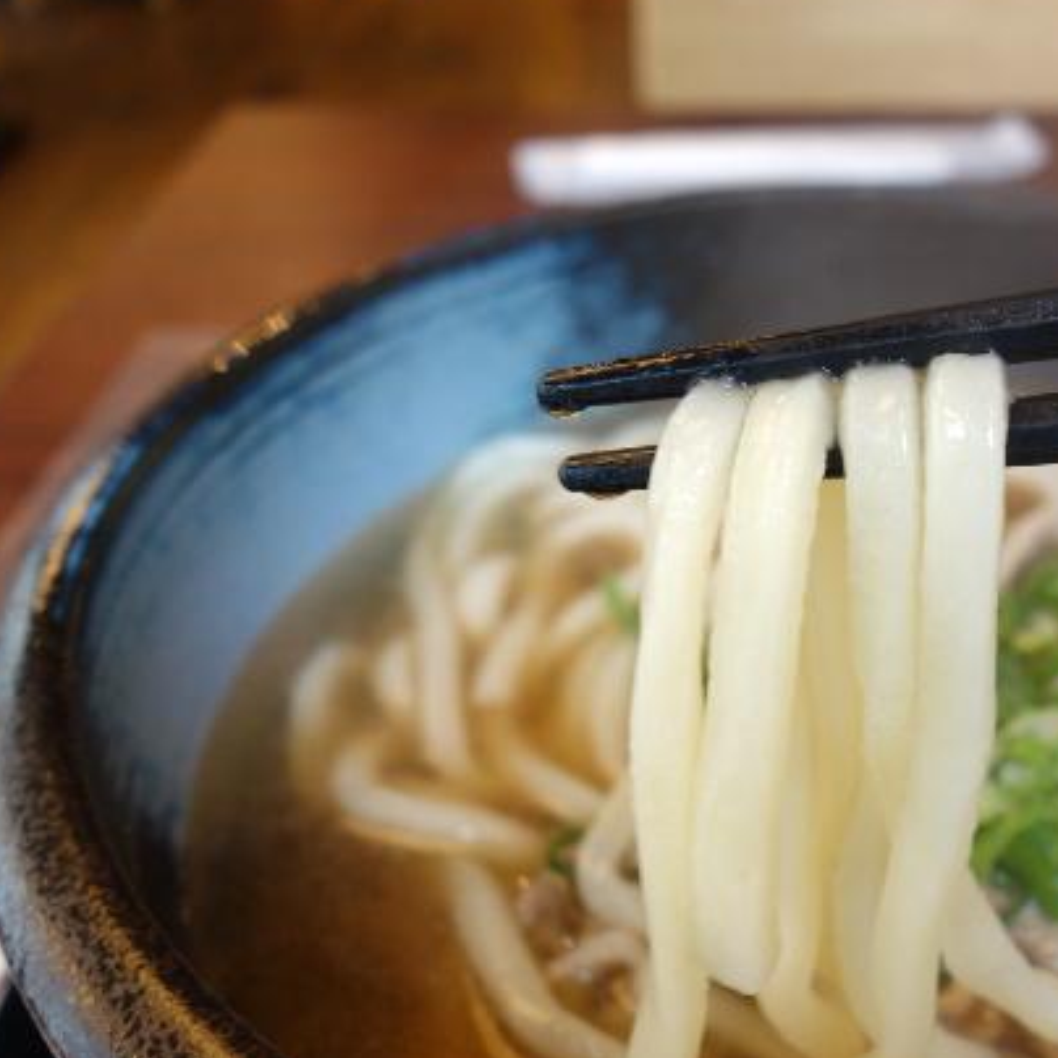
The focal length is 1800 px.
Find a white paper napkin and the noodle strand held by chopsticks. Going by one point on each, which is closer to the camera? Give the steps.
White paper napkin: at (773, 161), depth ≈ 43.0 cm
Noodle strand held by chopsticks: at (755, 679), depth ≈ 19.4 cm
Compare the depths: 19.4 < 43.0
Closer: noodle strand held by chopsticks
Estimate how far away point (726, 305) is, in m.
0.328
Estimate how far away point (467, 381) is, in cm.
31.1
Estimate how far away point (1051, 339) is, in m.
0.189
